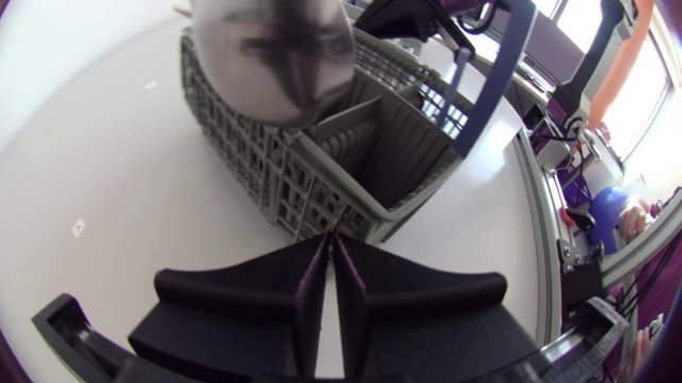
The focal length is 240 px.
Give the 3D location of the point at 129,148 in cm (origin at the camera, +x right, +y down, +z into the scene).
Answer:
(-23.4, -4.2, 18.9)

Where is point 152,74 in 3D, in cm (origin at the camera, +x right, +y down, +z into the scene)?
(-30.2, -18.3, 26.5)

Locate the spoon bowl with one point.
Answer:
(279, 53)

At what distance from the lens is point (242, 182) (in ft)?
0.65

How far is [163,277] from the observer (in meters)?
0.04

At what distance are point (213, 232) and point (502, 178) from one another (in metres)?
0.40

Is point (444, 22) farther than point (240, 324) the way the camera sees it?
Yes

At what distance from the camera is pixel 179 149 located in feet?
0.69

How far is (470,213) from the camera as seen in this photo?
0.860ft

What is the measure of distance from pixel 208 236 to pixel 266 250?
1.95 inches

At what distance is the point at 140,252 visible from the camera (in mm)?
145

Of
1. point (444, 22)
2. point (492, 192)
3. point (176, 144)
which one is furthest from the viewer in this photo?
point (492, 192)

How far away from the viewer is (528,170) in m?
0.34

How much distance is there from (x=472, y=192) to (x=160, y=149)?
375 mm

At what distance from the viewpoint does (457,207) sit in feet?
0.86

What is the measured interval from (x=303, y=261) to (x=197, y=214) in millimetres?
158

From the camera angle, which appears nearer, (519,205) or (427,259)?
(427,259)

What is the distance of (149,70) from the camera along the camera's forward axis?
10.56 inches
